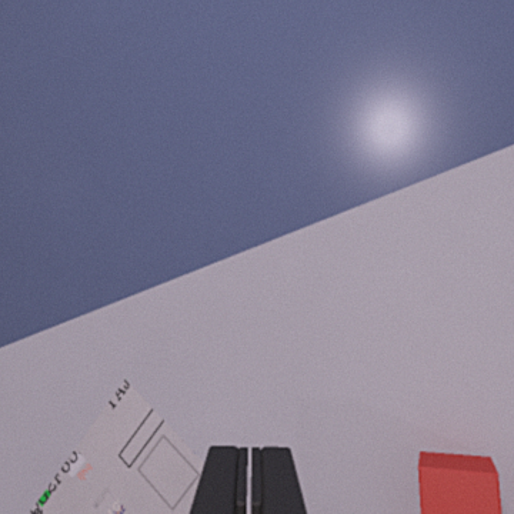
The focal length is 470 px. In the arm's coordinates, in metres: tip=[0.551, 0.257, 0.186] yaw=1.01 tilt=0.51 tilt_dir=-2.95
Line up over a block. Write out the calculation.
Block: pixel (457, 484)
Spot straight below the gripper: (348, 394)
Error right in the image ≈ 0.053 m
Error up in the image ≈ -0.033 m
Image right, in the arm's axes = (cos(yaw), sin(yaw)) = (cos(1.01), sin(1.01)) = (0.532, 0.847)
Image up, in the arm's axes = (-sin(yaw), cos(yaw)) = (-0.847, 0.532)
Move = error right · image right + error up · image up = 0.053 · (0.532, 0.847) + (-0.033) · (-0.847, 0.532) = (0.056, 0.027) m
Goal = tip + move = (0.551, 0.257) + (0.056, 0.027) = (0.607, 0.284) m
Length of the move = √(0.056² + 0.027²) = 0.062 m
Lined up before the move (within 0.02 m)? 0.062 ≥ 0.02, so no
